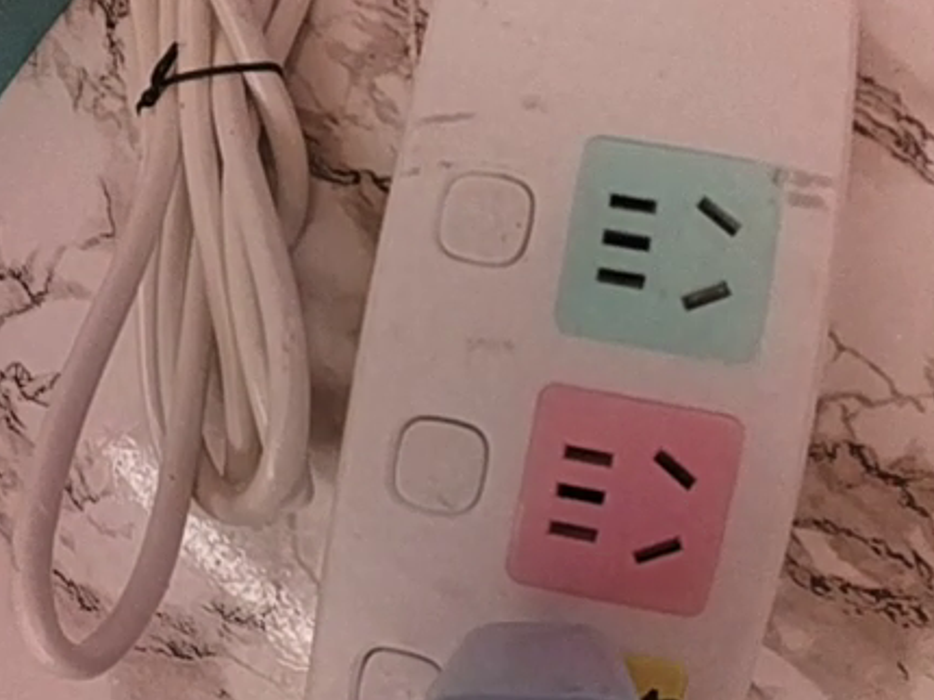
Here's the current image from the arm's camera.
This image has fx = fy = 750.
Q1. Would you mind estimating how wide the mint green socket @ column 676, row 227 is?
(A) 3.3 centimetres
(B) 0.6 centimetres
(C) 1.9 centimetres
(D) 1.1 centimetres
A1. A

Q2. What is the true 3D distance from the white power strip @ column 581, row 422 to the mint green socket @ column 676, row 227?
(A) 1.6 centimetres
(B) 3.5 centimetres
(C) 7.5 centimetres
A2. B

